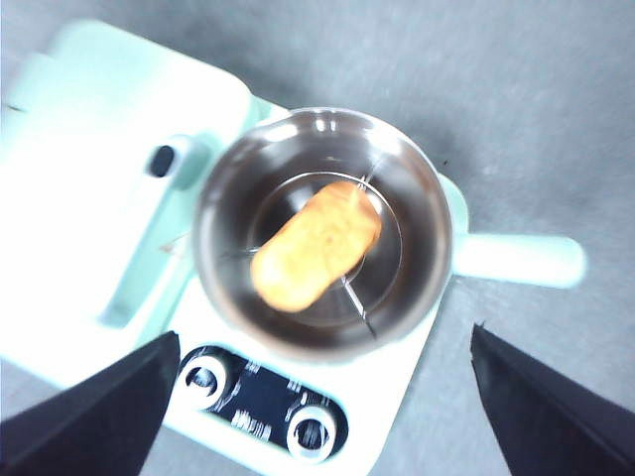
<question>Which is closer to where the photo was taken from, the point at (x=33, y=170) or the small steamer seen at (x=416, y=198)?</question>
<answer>Looks like the small steamer seen at (x=416, y=198).</answer>
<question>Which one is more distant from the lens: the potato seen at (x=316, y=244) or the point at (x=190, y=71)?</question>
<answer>I'd go with the point at (x=190, y=71).</answer>
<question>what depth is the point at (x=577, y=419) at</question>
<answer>Somewhere near 7.8 centimeters.</answer>
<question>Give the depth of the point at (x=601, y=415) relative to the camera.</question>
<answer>Roughly 7.8 centimeters from the viewpoint.</answer>
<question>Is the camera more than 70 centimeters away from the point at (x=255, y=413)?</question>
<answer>No</answer>
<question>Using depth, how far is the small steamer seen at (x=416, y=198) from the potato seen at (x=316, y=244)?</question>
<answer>My estimate is 6.5 centimeters.</answer>
